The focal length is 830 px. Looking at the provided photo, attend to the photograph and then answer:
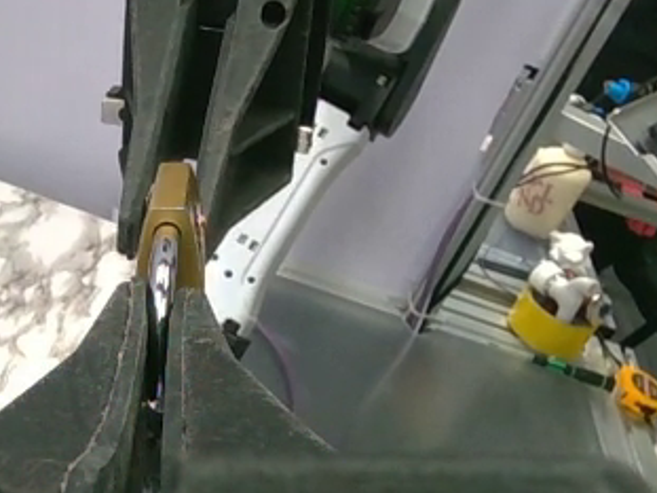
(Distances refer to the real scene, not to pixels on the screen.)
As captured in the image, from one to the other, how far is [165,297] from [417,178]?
80.3cm

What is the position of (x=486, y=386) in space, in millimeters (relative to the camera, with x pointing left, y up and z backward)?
(-171, -153, -963)

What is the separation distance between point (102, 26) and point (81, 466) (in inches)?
33.16

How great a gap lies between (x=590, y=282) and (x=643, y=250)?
0.791 meters

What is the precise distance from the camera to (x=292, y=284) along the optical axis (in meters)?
0.970

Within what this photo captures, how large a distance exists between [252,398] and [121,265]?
81.8 cm

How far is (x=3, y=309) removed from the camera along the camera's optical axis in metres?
0.768

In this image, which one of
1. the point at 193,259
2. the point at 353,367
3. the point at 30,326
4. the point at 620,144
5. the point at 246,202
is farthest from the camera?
the point at 353,367

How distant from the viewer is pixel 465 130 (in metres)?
0.891

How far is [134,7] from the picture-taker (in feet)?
0.823

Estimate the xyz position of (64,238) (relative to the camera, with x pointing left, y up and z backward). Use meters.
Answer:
(0.289, 0.009, -0.878)

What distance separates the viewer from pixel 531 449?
35.92 inches

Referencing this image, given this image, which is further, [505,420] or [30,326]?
[505,420]

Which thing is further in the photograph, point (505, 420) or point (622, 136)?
point (505, 420)

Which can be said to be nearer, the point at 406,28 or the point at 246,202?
the point at 246,202

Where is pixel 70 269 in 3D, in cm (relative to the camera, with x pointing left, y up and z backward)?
(27.1, -2.5, -84.5)

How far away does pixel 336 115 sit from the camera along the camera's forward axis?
0.635m

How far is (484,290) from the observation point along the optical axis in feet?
3.624

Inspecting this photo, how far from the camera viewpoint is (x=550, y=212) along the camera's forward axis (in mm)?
1222

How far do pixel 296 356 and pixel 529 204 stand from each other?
483mm

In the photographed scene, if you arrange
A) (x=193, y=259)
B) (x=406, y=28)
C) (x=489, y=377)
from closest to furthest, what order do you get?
(x=193, y=259) < (x=406, y=28) < (x=489, y=377)

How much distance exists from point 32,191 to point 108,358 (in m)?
0.924

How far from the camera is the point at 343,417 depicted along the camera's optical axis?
84.0 centimetres
